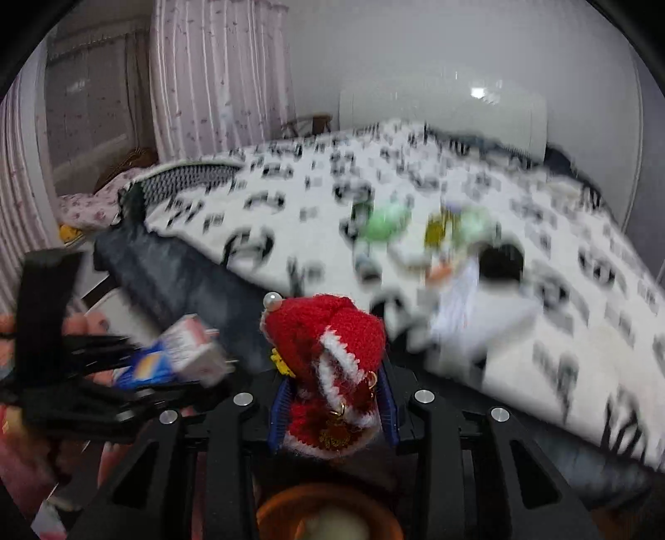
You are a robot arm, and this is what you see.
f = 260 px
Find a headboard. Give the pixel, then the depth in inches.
(441, 112), 60.2 inches
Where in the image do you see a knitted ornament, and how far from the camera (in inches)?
(328, 366), 4.1 inches
